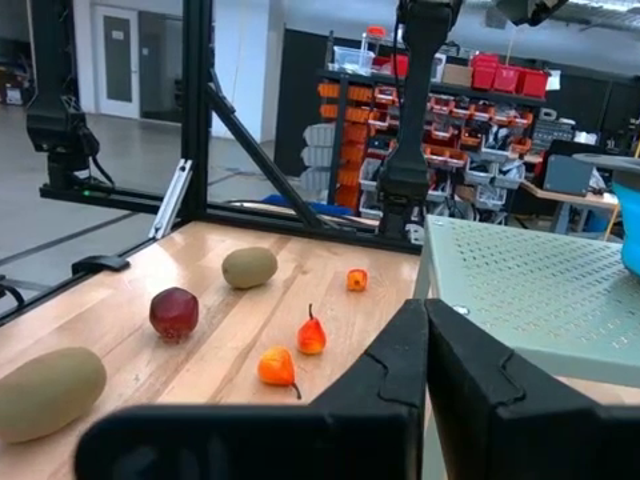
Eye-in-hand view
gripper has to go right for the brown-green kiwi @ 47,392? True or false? false
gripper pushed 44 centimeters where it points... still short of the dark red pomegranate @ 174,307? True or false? false
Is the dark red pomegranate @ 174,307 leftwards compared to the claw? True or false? true
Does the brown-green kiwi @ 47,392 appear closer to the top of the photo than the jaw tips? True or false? False.
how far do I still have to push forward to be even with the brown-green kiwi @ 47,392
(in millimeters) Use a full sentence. Along the gripper's pointing direction, the brown-green kiwi @ 47,392 lies ahead of the fingertips by 133 millimeters.
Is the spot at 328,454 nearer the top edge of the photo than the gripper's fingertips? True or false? False.
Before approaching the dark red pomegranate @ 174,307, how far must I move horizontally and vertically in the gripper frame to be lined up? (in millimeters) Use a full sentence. Aligning the claw with the dark red pomegranate @ 174,307 in the gripper's frame takes 206 millimeters to the left and 146 millimeters down.
